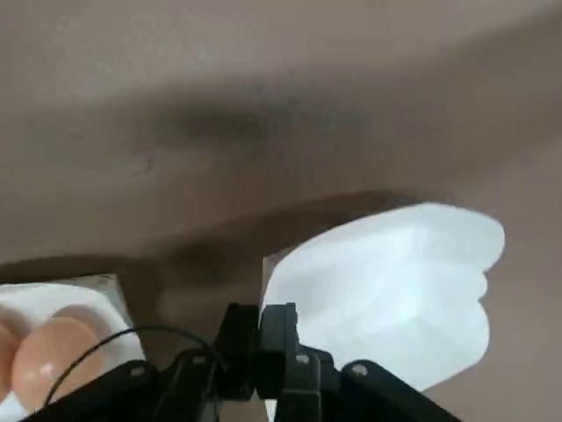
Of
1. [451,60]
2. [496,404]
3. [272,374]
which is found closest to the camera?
[272,374]

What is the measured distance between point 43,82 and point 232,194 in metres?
0.110

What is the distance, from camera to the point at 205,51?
0.581ft

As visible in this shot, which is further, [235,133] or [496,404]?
[496,404]

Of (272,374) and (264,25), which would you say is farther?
(264,25)

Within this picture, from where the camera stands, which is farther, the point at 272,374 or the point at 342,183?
the point at 342,183

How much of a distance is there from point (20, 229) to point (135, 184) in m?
0.067

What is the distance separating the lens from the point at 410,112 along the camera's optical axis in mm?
212

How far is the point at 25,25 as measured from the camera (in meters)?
0.158

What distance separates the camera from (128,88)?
17.5 centimetres

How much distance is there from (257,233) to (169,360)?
0.357 feet

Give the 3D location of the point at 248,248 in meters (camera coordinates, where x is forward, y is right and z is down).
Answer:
(0.219, -0.023, 0.022)

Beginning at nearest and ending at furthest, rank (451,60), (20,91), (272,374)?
(272,374), (20,91), (451,60)

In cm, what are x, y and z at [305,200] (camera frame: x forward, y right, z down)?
(21.6, 1.4, -0.9)

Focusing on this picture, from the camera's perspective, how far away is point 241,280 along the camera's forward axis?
0.225 metres

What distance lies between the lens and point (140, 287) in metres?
0.212

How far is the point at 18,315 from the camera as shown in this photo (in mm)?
195

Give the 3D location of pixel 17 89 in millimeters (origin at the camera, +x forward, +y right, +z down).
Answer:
(165, -131, -61)

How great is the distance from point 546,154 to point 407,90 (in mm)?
124

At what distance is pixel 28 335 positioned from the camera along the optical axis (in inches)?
7.56

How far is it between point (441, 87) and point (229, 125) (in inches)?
5.25

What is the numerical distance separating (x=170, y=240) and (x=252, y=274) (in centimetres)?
5.7

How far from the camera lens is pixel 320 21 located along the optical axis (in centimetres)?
18.4
